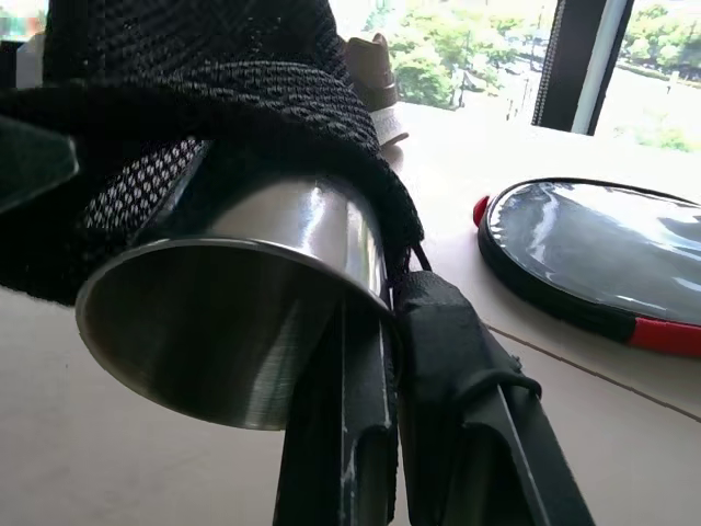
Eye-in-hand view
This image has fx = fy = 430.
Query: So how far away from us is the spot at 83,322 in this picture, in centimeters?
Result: approximately 7.2 cm
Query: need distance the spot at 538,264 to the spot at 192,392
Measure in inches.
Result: approximately 8.8 in
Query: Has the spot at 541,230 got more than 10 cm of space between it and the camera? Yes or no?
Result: yes
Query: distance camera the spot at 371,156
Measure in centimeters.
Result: approximately 8.0 cm
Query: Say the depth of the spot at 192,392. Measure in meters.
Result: approximately 0.097 m
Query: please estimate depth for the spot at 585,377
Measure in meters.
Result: approximately 0.205 m
